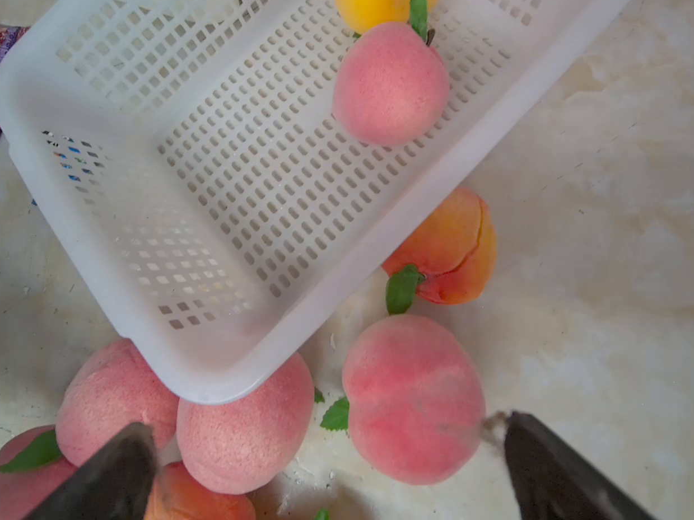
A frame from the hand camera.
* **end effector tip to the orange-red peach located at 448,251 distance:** 14.0 cm
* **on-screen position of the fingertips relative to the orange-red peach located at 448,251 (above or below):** below
